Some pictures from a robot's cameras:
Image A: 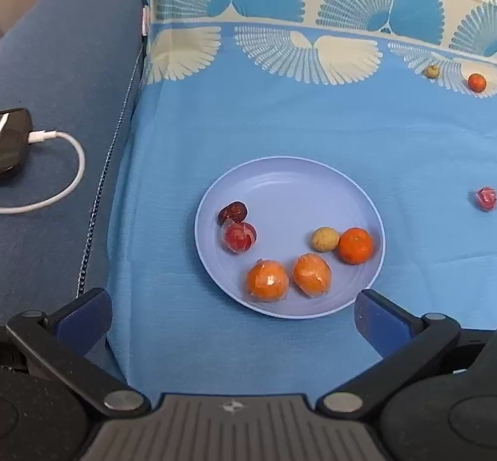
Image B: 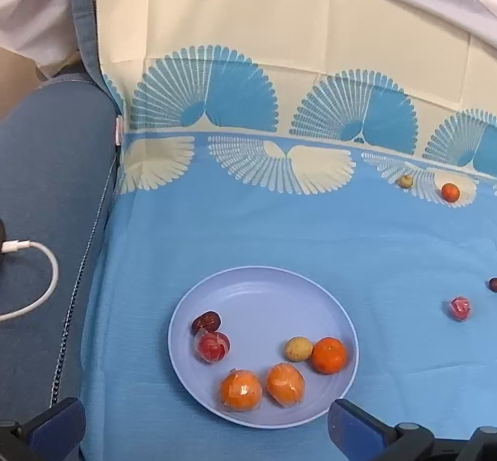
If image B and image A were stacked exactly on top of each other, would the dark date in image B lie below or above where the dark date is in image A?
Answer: below
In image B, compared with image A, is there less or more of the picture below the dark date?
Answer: less
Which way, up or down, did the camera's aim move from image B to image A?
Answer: down
